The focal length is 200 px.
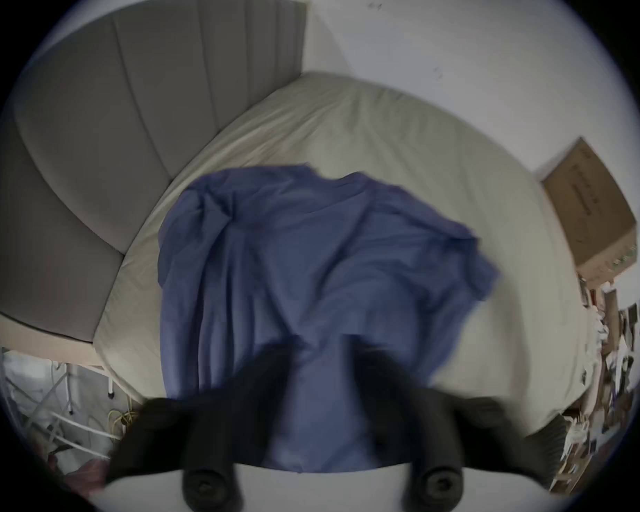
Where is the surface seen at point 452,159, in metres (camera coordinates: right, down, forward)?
(0.343, -0.252, 0.397)

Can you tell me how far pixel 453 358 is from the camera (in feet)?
0.67

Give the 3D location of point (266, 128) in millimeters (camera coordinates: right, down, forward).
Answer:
(-112, -267, 350)

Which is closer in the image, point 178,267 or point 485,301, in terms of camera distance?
point 178,267

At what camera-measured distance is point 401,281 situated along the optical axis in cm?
24.2

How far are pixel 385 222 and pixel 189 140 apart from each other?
1.224 ft

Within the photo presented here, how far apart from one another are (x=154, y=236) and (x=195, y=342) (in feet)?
0.56

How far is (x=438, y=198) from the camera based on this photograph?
31.8 cm

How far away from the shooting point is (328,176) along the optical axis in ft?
0.99

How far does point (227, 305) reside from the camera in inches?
7.94

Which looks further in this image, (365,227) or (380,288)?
(365,227)

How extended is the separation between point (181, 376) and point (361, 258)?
0.833 ft

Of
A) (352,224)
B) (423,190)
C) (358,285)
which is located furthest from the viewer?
(423,190)

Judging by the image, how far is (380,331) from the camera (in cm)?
21.2

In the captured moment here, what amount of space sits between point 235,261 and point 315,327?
4.70 inches

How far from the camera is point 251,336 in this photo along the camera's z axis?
19.3cm

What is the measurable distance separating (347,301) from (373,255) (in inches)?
2.82

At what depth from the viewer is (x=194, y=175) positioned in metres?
0.28

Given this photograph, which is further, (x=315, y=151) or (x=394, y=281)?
(x=315, y=151)

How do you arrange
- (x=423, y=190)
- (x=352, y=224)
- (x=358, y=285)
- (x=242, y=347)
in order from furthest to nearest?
1. (x=423, y=190)
2. (x=352, y=224)
3. (x=358, y=285)
4. (x=242, y=347)

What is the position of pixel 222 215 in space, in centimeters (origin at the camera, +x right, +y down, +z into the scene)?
(-12.7, -5.3, 23.5)

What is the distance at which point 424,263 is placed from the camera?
10.02 inches

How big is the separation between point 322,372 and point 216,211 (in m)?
0.24
